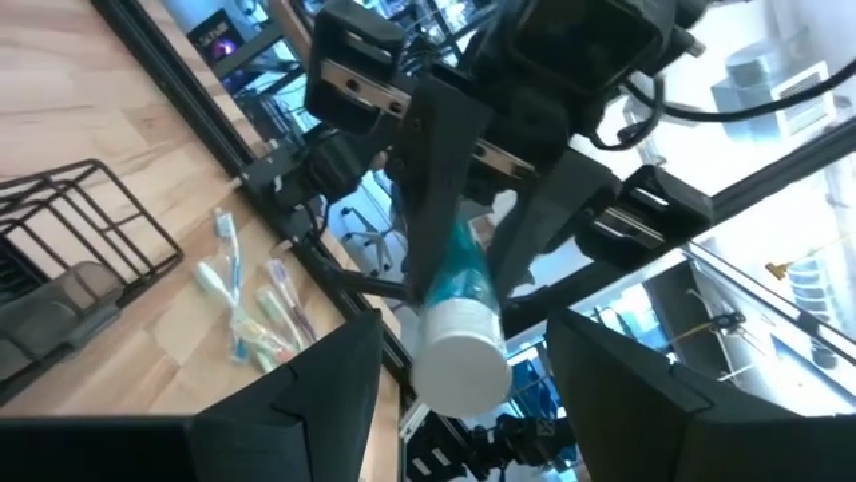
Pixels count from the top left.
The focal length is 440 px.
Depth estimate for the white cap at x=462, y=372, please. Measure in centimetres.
~9.7 centimetres
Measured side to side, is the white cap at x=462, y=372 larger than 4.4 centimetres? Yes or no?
no
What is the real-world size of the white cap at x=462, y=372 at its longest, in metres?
~0.028 metres
